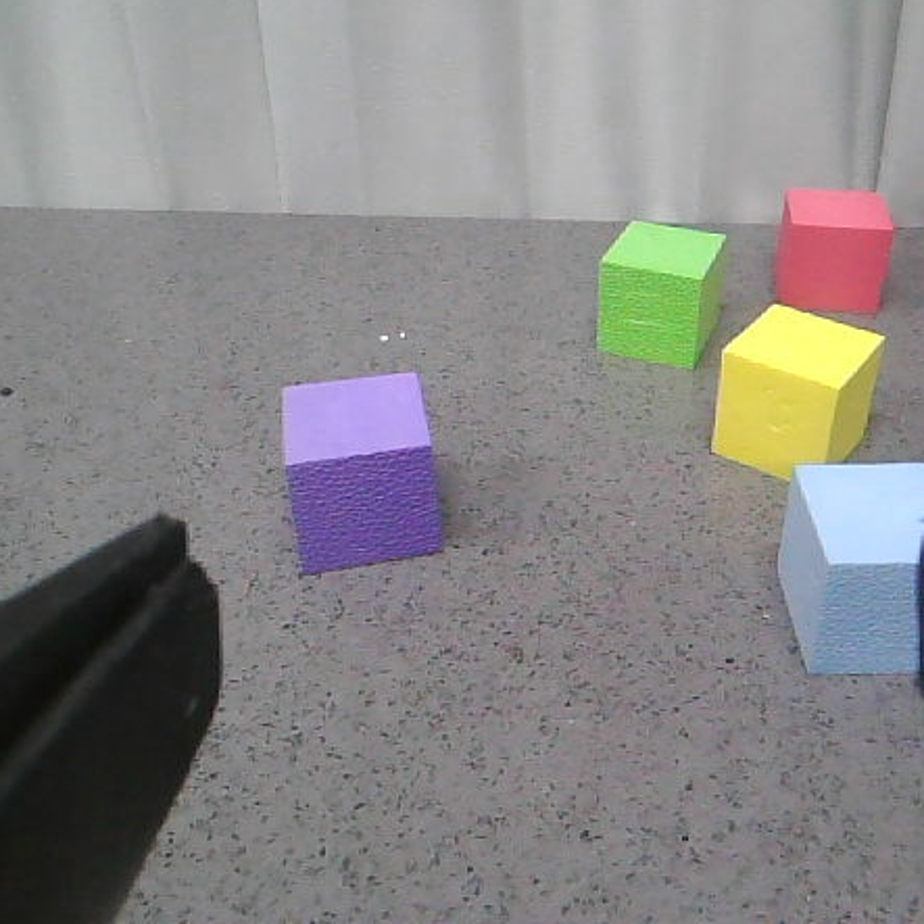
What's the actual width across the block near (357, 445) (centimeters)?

Approx. 5.7 centimeters

